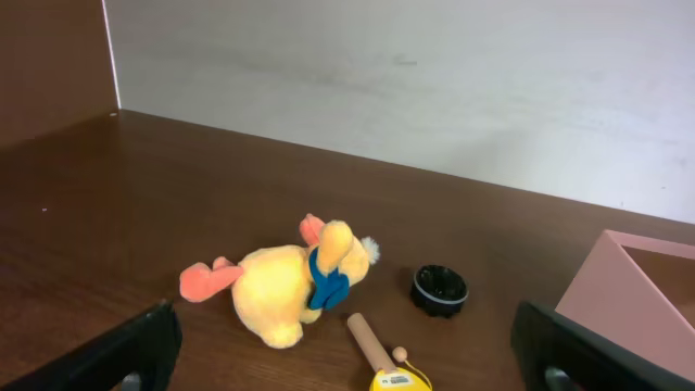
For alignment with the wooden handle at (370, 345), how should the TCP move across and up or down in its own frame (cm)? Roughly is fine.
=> Shift 2 cm to the right and 16 cm down.
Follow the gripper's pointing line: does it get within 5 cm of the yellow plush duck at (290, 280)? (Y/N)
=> N
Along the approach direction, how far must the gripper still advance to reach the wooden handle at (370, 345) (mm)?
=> About 127 mm.
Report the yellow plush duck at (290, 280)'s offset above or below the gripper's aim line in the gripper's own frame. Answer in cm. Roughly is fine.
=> Move 10 cm down.
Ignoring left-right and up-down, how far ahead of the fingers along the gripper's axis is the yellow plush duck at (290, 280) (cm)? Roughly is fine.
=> About 14 cm, forward only.
